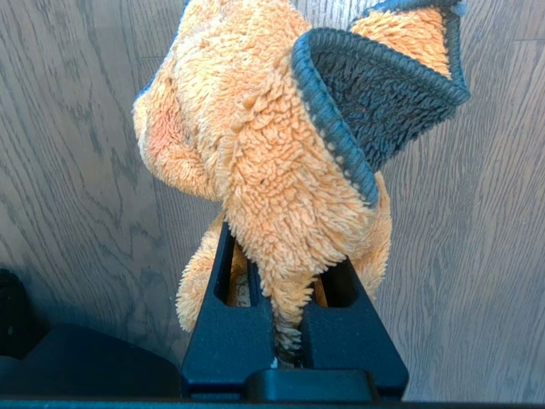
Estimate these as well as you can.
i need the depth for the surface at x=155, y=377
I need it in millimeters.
The camera is 502 mm from the surface at x=155, y=377.
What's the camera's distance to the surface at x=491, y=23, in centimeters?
The camera is 39.2 cm from the surface at x=491, y=23.
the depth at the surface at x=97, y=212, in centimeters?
It's roughly 43.8 cm from the lens.
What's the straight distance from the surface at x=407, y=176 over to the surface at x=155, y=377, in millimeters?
Around 433 mm.
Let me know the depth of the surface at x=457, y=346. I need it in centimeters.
57.5 cm or so.
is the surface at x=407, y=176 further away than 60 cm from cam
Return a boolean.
false
